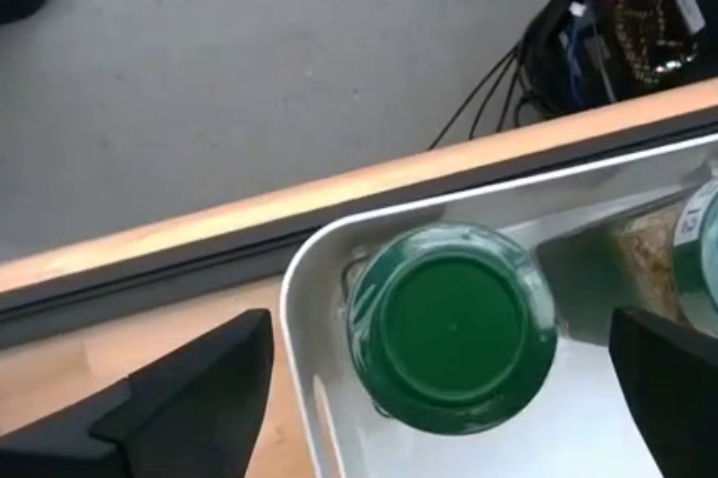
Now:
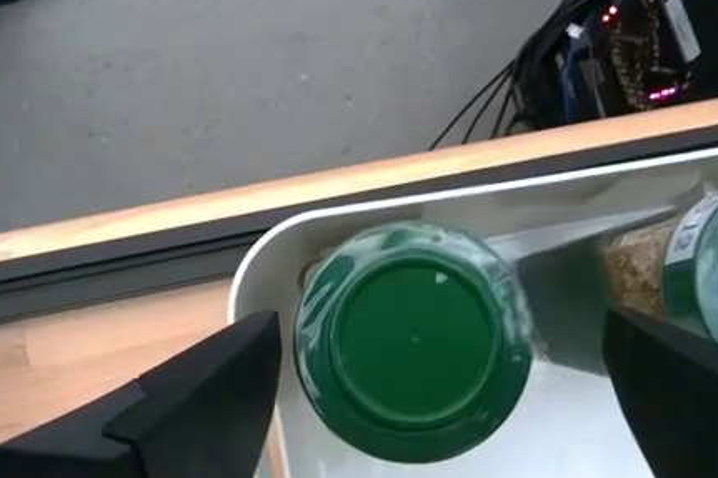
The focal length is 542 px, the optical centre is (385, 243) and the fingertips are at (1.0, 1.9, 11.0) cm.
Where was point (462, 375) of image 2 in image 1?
[496, 356]
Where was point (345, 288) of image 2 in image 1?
[389, 286]
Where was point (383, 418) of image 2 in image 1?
[430, 398]
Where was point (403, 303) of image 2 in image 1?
[441, 296]
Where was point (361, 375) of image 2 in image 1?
[409, 361]
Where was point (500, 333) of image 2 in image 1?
[527, 318]
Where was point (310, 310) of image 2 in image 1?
[360, 306]
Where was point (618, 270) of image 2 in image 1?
[632, 252]
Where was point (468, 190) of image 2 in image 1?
[488, 186]
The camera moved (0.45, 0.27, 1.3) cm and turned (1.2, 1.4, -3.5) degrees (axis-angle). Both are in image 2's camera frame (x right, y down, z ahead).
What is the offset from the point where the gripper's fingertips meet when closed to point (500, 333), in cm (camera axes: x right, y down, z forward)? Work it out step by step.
In image 1: (527, 318)
Lens distortion: small
Without the rotation = (527, 318) rotated by (-1.2, -1.4, 3.5) degrees = (508, 337)
Disparity in x = 508 − 500 = 8 px, too small to triangulate
Estimated depth ≈ 10.9 cm
Right of the camera = (x − centre x) × depth / focal length = (500 − 385) × 10.9 / 542 = 2.3 cm
Down from the camera = (y − centre y) × depth / focal length = (333 − 243) × 10.9 / 542 = 1.8 cm
Offset = (right, down, depth) − fingertips = (2.3, 1.8, 10.9) − (1.0, 1.9, 11.0) = (1.3, -0.1, -0.1) cm
Between the fingers? yes
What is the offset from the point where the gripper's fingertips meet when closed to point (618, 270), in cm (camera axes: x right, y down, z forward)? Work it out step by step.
In image 1: (632, 252)
Lens distortion: small
Without the rotation = (632, 252) rotated by (-1.2, -1.4, 3.5) degrees = (615, 278)
Disparity in y = 278 − 270 = 8 px, too small to triangulate
Estimated depth ≈ 13.5 cm
Right of the camera = (x − centre x) × depth / focal length = (618 − 385) × 13.5 / 542 = 5.8 cm
Down from the camera = (y − centre y) × depth / focal length = (270 − 243) × 13.5 / 542 = 0.7 cm
Offset = (right, down, depth) − fingertips = (5.8, 0.7, 13.5) − (1.0, 1.9, 11.0) = (4.8, -1.2, 2.5) cm
Between the fingers? no
